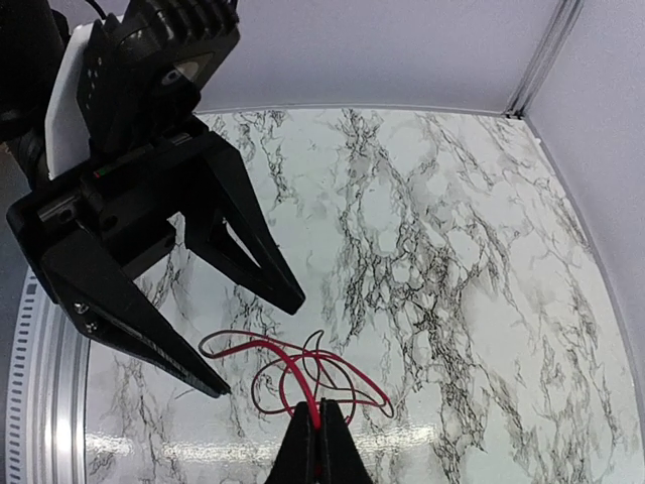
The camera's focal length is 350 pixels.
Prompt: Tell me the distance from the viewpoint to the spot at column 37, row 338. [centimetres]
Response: 32.2 centimetres.

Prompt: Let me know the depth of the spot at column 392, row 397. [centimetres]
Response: I'd say 32.3 centimetres.

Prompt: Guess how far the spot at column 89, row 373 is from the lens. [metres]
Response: Roughly 0.310 metres from the viewpoint.

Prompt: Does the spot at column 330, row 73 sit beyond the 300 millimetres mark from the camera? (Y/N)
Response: Y

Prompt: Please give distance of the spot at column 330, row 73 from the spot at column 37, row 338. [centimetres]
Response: It comes to 58.8 centimetres.

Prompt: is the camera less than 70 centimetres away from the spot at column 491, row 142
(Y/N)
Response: Y

